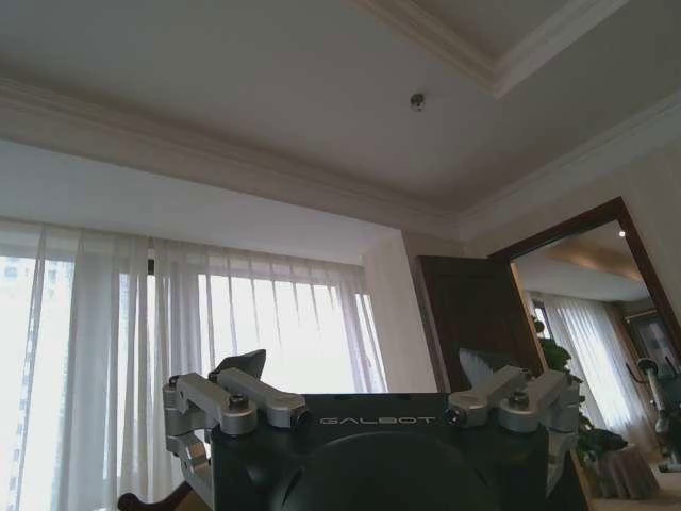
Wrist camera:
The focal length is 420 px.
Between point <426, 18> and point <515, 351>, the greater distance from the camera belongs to point <515, 351>.
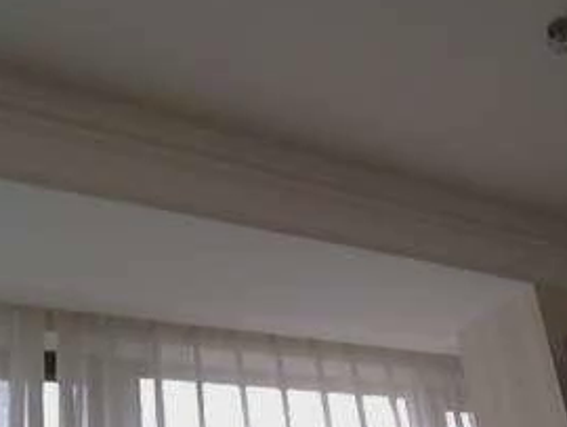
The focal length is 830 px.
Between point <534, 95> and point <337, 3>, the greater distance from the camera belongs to point <534, 95>.
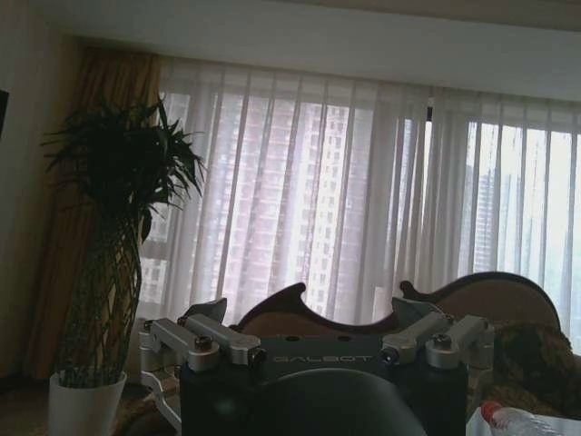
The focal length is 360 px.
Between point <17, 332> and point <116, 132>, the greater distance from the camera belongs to point <17, 332>.
